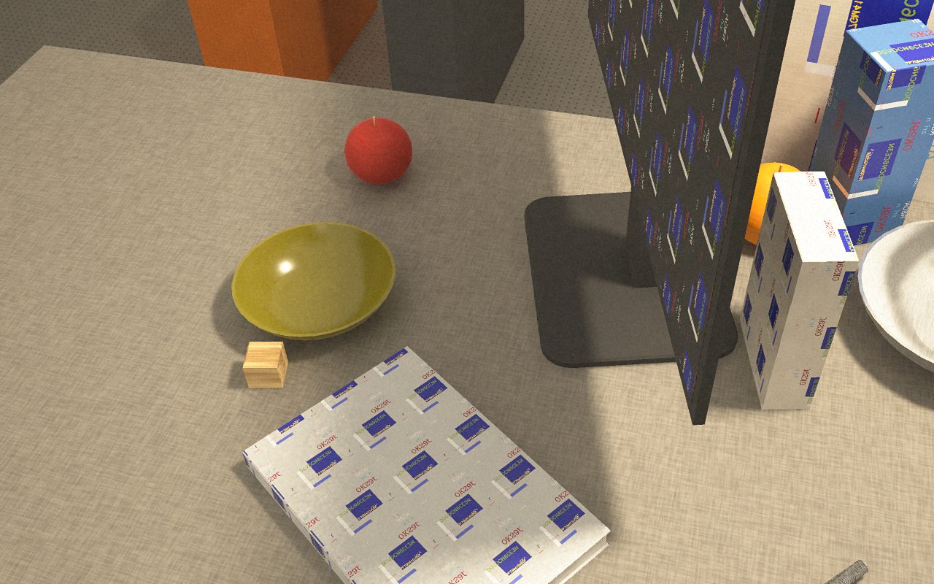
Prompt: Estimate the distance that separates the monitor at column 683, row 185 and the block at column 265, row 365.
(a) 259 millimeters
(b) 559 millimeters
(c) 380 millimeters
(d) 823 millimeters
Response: (c) 380 millimeters

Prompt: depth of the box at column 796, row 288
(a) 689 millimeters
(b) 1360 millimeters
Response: (a) 689 millimeters

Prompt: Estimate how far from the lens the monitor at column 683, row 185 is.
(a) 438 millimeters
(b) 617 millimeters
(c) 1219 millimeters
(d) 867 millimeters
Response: (b) 617 millimeters

